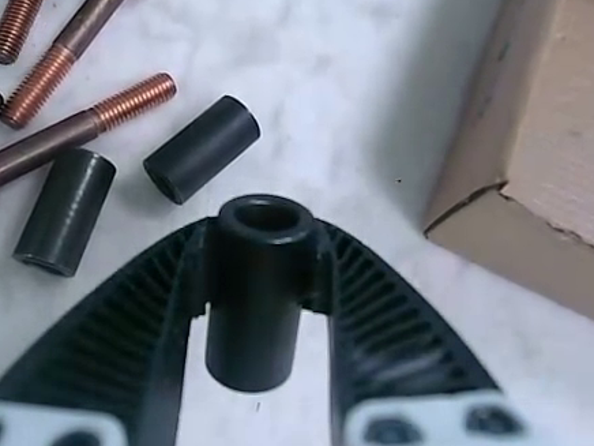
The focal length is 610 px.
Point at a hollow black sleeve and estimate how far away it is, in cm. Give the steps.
Pixel: (259, 304)
Opposite edges: (254, 392), (263, 196)
Apparent size = sqrt((263 - 254)**2 + (392 - 196)**2) = 196 px
Physical size ~ 4.2 cm
Depth = focal length * physical size / apparent size = 610 * 4.2 / 196 = 13.1 cm
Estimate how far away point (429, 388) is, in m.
0.084
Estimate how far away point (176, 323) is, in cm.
10.3
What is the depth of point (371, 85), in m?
0.223
